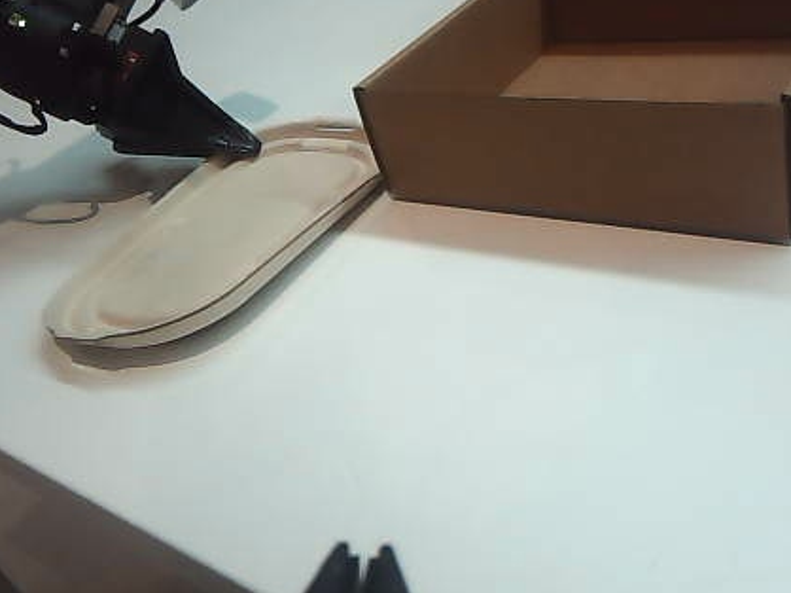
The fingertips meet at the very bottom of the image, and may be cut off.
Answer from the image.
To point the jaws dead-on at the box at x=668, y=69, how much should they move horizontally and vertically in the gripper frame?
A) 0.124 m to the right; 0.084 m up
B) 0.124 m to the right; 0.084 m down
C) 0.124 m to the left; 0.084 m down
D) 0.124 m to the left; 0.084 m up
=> B)
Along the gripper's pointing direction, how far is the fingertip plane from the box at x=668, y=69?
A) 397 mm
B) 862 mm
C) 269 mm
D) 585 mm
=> A)
